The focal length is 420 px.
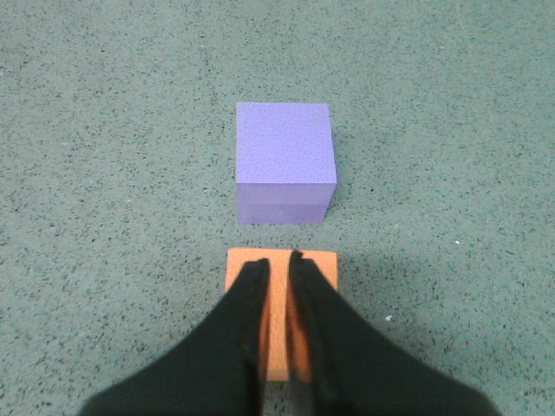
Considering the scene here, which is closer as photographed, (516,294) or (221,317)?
(221,317)

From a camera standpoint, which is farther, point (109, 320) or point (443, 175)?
point (443, 175)

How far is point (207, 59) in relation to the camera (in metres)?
0.38

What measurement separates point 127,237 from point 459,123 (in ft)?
0.91

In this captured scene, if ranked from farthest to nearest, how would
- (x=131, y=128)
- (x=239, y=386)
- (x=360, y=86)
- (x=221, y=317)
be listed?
1. (x=360, y=86)
2. (x=131, y=128)
3. (x=221, y=317)
4. (x=239, y=386)

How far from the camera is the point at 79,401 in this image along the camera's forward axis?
0.24 metres

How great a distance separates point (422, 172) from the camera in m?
0.33

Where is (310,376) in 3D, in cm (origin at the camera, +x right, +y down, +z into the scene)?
(0.5, 3.2, 7.2)

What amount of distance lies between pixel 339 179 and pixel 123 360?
0.19 meters

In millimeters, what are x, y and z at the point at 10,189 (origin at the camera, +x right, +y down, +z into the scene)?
(-190, 0, 305)

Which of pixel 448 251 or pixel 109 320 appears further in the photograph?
pixel 448 251

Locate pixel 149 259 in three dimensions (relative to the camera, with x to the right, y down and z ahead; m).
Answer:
(-0.086, 0.047, 0.286)

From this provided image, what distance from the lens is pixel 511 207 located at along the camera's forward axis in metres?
0.32

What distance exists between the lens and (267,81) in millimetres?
367

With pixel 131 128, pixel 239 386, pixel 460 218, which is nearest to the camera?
pixel 239 386

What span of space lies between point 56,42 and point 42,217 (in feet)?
0.56

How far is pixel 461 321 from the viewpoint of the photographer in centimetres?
27.8

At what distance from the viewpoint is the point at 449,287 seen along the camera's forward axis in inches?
11.37

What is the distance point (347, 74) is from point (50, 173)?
0.829ft

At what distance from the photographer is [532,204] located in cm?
32.3

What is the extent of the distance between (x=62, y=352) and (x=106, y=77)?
0.22 metres

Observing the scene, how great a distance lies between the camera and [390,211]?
0.31 m
